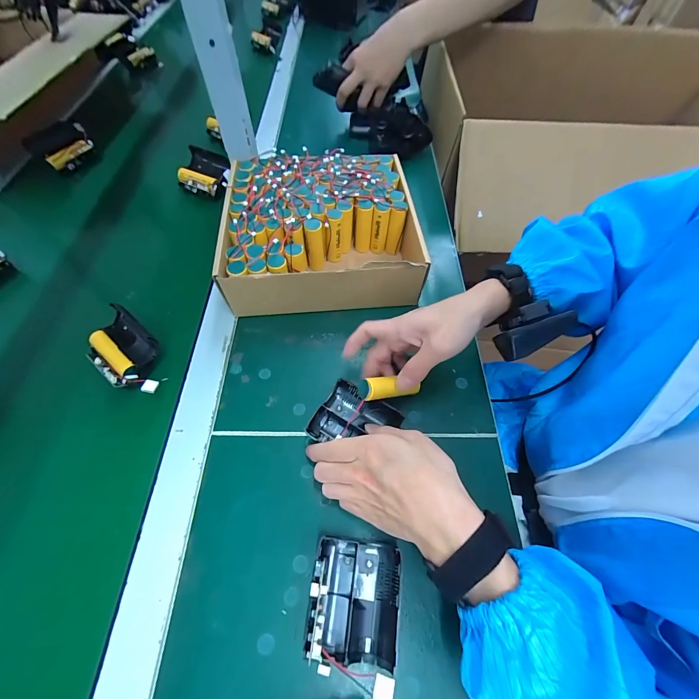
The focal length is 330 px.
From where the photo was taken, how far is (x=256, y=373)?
0.38 meters

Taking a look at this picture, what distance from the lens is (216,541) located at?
11.53 inches

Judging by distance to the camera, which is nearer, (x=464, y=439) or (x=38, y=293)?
(x=464, y=439)

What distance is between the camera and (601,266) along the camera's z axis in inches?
11.95

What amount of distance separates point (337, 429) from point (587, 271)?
0.28 metres

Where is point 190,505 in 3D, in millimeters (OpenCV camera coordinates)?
(-147, 144, 304)

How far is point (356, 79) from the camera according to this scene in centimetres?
56.9

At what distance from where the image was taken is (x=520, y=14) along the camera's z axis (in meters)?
0.65

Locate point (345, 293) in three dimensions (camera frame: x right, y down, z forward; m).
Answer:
(-0.005, -0.067, 0.396)

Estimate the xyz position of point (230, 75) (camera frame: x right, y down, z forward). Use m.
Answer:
(-0.152, -0.349, 0.420)

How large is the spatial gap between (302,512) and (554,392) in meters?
0.29

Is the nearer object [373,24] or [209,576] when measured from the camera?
[209,576]

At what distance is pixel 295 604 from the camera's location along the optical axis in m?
0.27

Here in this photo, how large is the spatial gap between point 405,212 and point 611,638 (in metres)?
0.41

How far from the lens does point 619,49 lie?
81.1cm

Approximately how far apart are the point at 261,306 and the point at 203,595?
0.29 meters

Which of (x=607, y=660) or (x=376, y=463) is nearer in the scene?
(x=607, y=660)

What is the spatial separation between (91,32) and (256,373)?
897mm

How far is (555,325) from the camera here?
30.1cm

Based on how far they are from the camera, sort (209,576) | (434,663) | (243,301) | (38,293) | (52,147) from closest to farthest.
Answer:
(434,663) → (209,576) → (243,301) → (38,293) → (52,147)

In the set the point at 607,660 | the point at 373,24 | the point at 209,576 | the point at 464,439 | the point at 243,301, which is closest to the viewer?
the point at 607,660

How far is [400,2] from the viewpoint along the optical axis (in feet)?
3.54

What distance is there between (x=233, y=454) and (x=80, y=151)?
634 millimetres
